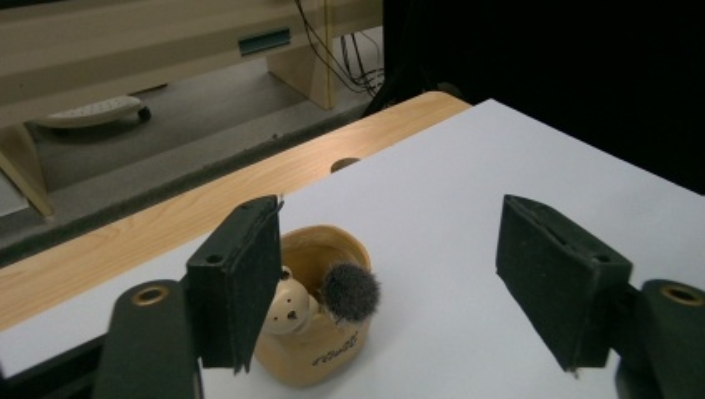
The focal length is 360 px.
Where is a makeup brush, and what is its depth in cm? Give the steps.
Location: (351, 286)
Edge pixels: (321, 292), (379, 292)
Size in pixels = 379 - 321 = 58 px
Physical size ≈ 2.3 cm
Distance from the camera = focal length * physical size / size in pixels = 360 * 2.3 / 58 = 14.3 cm
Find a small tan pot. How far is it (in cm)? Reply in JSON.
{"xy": [301, 356], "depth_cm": 21.0}
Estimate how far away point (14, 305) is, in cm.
30.7
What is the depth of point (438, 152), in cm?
43.6
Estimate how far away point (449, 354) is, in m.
0.256
